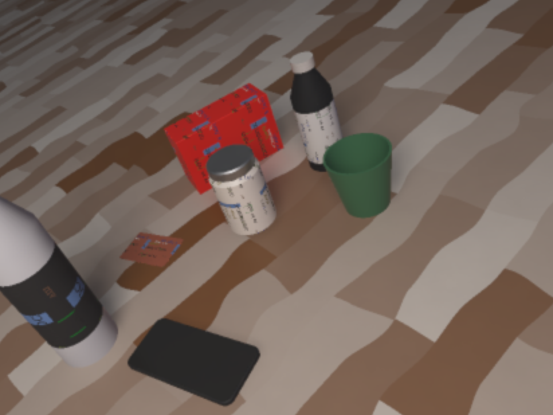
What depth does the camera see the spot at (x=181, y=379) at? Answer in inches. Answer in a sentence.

It's 22 inches away.

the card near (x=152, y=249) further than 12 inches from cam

Yes.

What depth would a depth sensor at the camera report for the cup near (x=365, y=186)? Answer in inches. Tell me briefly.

Somewhere near 25 inches.

